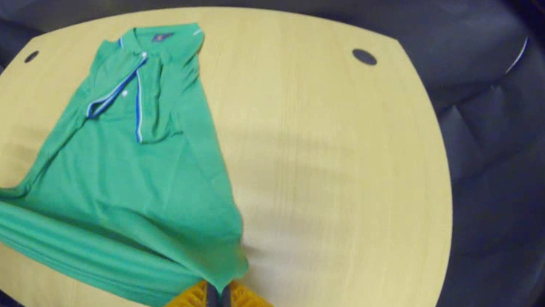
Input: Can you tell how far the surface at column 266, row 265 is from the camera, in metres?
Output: Approx. 0.221 metres
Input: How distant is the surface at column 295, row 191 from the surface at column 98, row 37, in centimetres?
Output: Approx. 57.6 centimetres
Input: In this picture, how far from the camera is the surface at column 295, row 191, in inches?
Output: Approx. 10.5 inches
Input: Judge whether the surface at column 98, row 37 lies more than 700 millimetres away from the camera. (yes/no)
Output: No
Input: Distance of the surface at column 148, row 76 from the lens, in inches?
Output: Approx. 12.5 inches
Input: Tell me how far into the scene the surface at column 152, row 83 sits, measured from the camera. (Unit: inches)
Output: Approx. 12.2 inches
